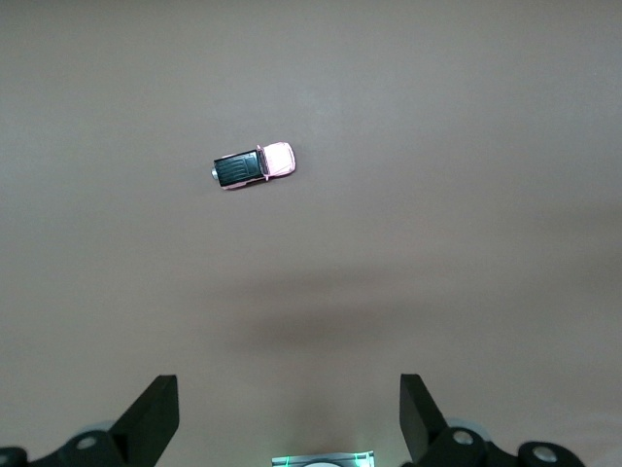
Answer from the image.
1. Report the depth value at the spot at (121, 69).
About 603 millimeters
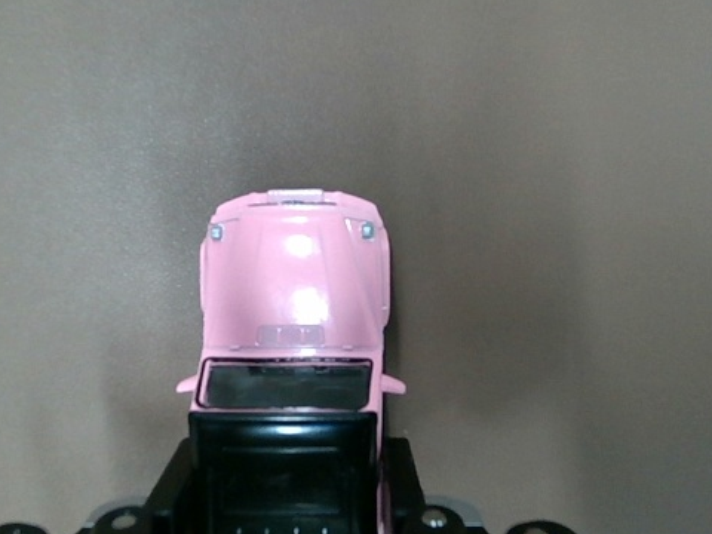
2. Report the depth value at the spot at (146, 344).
About 168 millimeters
